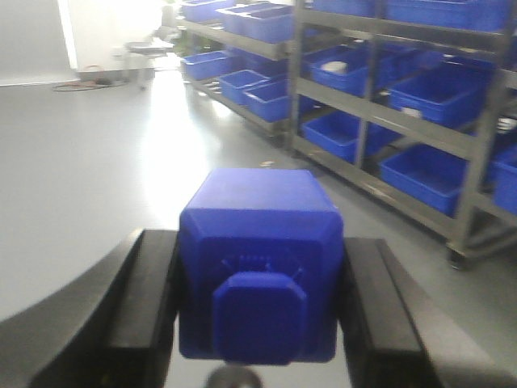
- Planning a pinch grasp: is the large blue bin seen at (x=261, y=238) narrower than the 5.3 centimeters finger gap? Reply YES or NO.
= YES
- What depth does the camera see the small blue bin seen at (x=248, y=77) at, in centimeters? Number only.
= 333.4
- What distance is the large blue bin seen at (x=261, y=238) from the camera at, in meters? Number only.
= 0.089
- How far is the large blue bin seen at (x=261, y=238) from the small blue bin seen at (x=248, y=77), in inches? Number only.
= 131.9
